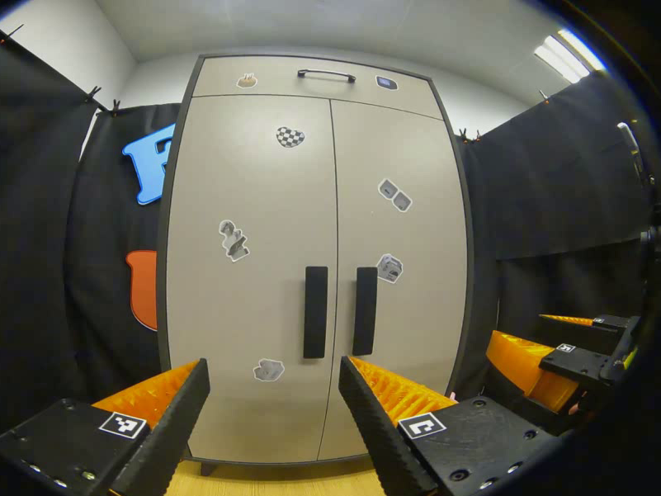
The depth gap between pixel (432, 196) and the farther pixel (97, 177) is 7.8in.
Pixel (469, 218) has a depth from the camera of 17.7in.
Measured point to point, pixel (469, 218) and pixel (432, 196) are 3.7in apart.
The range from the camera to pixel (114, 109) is 26.4in.
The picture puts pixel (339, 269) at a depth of 15.0in.
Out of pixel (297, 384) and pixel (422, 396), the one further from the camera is pixel (297, 384).
